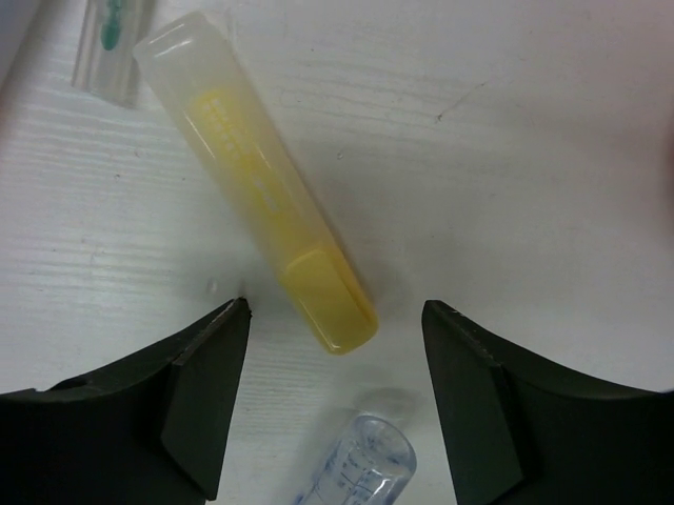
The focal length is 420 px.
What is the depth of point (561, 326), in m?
0.181
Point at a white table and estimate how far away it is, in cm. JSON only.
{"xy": [527, 127], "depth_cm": 14.4}
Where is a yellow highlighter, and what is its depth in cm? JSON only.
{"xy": [258, 183], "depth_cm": 13.1}
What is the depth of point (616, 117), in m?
0.148
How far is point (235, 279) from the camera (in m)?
0.145
